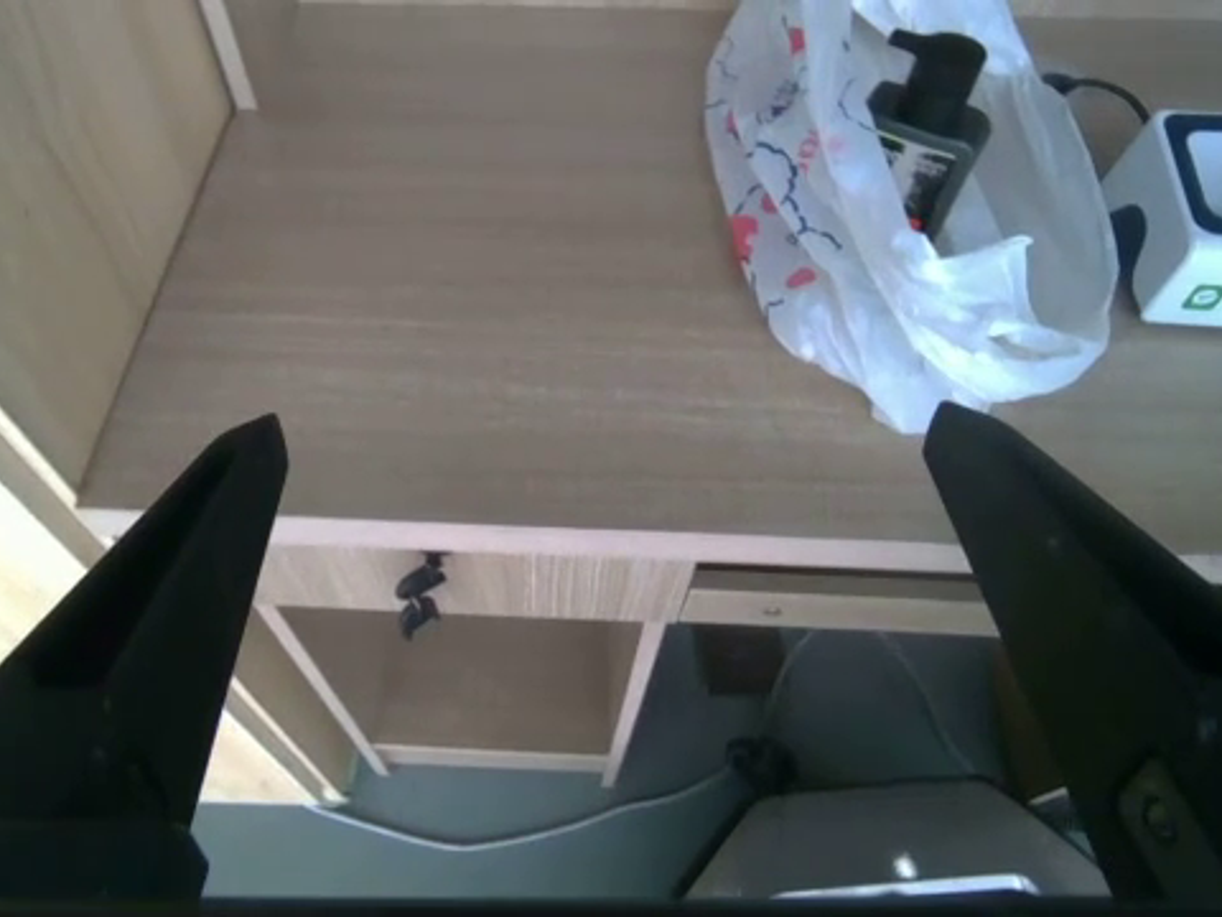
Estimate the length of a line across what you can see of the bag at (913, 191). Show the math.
True span ~ 22.1 cm
Edge pixels: (734, 247), (1084, 138)
Apparent span = sqrt((1084 - 734)**2 + (247 - 138)**2) = 367 px
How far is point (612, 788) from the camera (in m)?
1.025
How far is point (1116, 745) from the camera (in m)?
0.089
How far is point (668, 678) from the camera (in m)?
1.099
